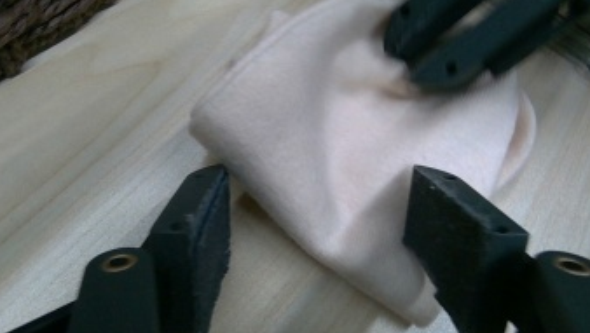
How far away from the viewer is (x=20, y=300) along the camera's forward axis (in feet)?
0.305

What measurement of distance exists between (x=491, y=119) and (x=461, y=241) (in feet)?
0.175

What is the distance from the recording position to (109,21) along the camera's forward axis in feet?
0.447

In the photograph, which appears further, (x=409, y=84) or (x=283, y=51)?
(x=409, y=84)

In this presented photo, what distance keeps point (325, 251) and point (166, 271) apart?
0.045 metres

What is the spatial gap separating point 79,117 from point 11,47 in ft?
0.089

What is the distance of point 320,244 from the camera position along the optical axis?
0.097 metres

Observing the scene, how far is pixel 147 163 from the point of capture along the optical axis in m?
0.115

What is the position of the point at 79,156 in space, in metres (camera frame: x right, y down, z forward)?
(-0.065, -0.003, 0.112)

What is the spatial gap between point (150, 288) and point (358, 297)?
0.069 meters

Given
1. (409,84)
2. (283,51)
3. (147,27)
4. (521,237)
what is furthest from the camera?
(147,27)

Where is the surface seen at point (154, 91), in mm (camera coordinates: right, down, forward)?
(-47, -25, 126)

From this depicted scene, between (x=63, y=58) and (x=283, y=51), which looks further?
(x=63, y=58)

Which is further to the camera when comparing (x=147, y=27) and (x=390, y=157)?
(x=147, y=27)

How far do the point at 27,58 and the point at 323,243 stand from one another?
0.112 meters

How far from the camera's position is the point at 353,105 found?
103 millimetres

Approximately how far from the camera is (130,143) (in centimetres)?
11.7

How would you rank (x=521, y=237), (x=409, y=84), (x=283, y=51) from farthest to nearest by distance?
(x=409, y=84) > (x=283, y=51) > (x=521, y=237)

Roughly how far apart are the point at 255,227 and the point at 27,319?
6.2cm

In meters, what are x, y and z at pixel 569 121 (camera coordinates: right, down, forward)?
(0.107, -0.018, 0.149)

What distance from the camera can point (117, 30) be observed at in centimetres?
13.5

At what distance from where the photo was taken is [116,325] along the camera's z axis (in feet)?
0.156

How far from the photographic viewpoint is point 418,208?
8.8 cm
